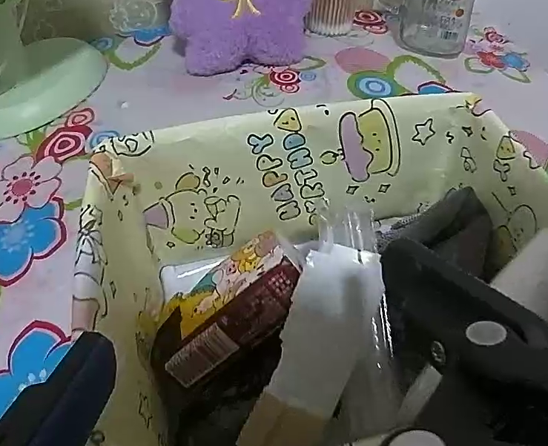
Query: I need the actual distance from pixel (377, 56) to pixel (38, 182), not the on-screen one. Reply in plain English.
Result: roughly 34.3 centimeters
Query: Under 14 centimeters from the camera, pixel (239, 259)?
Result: Nope
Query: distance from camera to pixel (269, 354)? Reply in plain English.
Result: I'd estimate 18.3 centimeters.
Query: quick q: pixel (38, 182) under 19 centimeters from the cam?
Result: Nope
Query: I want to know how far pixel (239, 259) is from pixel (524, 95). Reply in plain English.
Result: Close to 36.5 centimeters.
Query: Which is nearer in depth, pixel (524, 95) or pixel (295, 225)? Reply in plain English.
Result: Pixel (295, 225) is nearer.
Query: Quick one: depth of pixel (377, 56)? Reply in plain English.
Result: Close to 44.0 centimeters.
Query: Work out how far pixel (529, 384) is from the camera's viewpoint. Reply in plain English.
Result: The depth is 5.5 centimeters.
